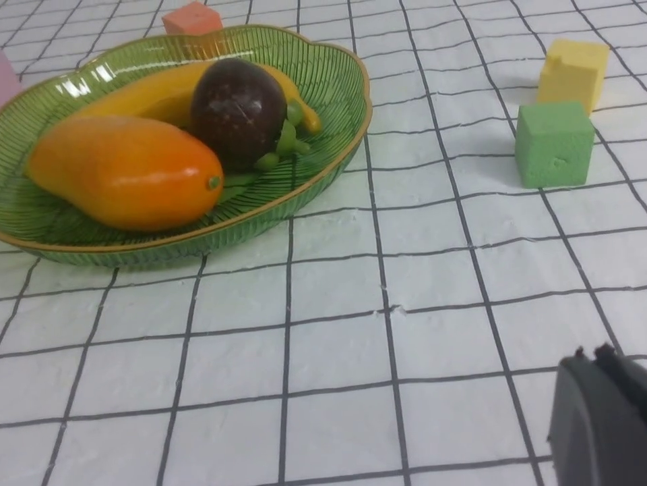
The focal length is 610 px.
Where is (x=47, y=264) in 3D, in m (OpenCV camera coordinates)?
(-0.152, 0.012, 0.348)

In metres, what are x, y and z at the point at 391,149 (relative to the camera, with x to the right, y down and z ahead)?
(0.043, -0.060, 0.389)

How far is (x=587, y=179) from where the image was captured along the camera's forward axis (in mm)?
339

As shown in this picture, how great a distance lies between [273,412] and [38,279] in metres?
0.165

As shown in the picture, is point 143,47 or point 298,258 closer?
point 298,258

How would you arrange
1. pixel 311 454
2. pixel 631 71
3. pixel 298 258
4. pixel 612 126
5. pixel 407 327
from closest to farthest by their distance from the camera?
pixel 311 454
pixel 407 327
pixel 298 258
pixel 612 126
pixel 631 71

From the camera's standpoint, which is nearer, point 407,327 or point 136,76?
point 407,327

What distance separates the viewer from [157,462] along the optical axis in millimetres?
246

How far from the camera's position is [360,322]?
0.283 metres

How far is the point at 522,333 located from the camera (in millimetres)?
266

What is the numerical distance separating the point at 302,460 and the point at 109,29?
0.509m

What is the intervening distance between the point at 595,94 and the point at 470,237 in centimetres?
14.5

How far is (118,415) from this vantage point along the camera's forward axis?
26.6cm

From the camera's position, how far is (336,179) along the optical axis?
0.371 metres

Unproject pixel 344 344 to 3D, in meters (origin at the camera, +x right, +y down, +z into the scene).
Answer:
(0.009, 0.046, 0.275)

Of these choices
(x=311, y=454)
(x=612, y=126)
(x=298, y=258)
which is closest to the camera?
(x=311, y=454)

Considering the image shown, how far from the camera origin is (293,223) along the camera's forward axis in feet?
1.133

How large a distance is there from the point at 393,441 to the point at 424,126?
0.230 m

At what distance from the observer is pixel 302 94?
0.443 m

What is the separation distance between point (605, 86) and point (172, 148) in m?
0.289

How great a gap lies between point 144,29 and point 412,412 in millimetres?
486

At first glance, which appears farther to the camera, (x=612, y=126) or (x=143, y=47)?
(x=143, y=47)

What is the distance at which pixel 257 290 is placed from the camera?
1.011 feet
